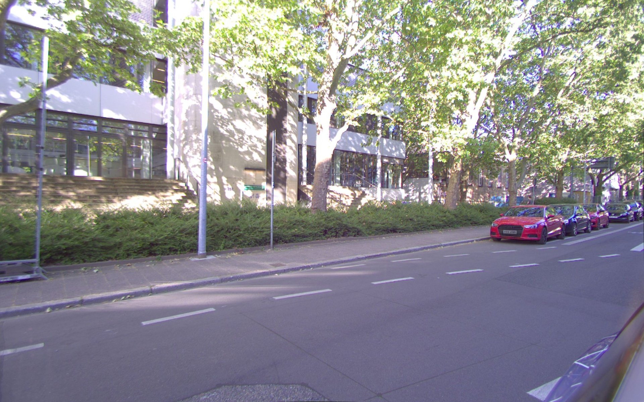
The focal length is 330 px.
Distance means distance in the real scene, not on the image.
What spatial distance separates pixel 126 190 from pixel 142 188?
24.3 inches

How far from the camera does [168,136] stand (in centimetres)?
1618

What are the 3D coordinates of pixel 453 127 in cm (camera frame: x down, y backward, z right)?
(-314, -1550, 634)

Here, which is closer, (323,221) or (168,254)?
(168,254)

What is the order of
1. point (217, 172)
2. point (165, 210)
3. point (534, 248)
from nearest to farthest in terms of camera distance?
point (165, 210)
point (534, 248)
point (217, 172)

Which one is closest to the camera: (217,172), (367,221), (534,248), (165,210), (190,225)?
(190,225)

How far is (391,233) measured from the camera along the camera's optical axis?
42.3 ft

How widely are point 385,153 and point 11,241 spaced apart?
97.3 ft

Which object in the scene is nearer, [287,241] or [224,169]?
[287,241]

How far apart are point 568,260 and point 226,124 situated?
48.8 ft

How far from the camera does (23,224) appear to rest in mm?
6699

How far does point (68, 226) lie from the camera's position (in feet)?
22.3

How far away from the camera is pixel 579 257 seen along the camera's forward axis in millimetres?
8830

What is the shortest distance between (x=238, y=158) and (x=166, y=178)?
12.0 feet

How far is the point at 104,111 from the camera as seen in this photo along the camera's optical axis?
17.7 meters

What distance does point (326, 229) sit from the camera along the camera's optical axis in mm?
11154

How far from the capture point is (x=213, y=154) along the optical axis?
54.5 feet

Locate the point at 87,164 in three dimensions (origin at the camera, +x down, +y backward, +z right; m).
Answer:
(-1.83, -19.51, -13.51)

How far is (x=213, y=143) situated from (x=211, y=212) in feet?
26.9

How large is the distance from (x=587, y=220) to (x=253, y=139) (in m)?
17.1

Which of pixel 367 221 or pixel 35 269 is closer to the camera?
pixel 35 269

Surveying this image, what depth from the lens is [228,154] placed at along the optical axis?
17118 millimetres

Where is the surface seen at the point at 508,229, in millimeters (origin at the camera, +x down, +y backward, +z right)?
(1176, -12338, 7066)
